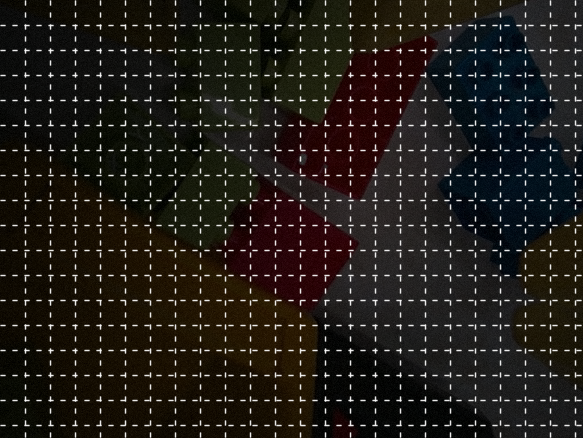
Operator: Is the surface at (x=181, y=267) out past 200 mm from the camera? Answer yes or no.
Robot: No
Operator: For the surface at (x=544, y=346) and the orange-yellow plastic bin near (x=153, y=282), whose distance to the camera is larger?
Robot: The surface at (x=544, y=346)
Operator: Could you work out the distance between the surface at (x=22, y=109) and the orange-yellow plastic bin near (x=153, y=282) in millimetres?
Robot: 73 mm
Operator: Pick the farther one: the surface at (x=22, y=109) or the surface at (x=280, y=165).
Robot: The surface at (x=280, y=165)
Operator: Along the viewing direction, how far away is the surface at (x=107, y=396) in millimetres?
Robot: 179 mm
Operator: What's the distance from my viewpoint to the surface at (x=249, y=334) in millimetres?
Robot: 148 mm
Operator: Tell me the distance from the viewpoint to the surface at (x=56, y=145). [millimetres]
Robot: 147 mm
